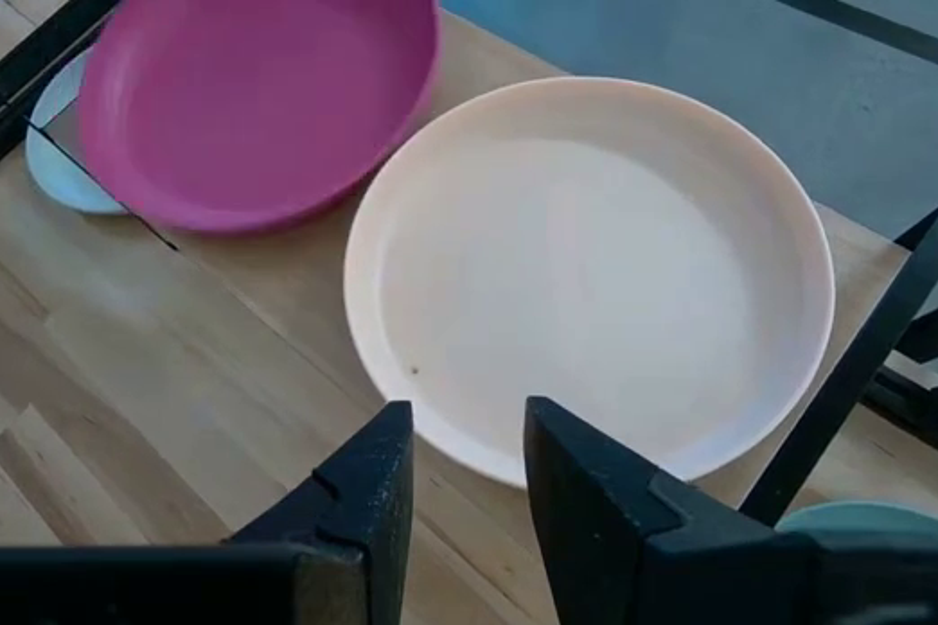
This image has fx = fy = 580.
> The pink plate @ (252, 97) doesn't move. Which direction in the frame, up or down, does the pale plate @ (592, 268) have to travel to reach it?
up
> Give the sideways direction in the photo in which the pink plate @ (252, 97) must be moved to align with the gripper.
right
> In this frame, does nudging the gripper right put more distance between it and the pale plate @ (592, 268)?
no
> Is a 100 millimetres forward movement of the gripper going to undershoot the pink plate @ (252, 97) with the fingertips?
yes
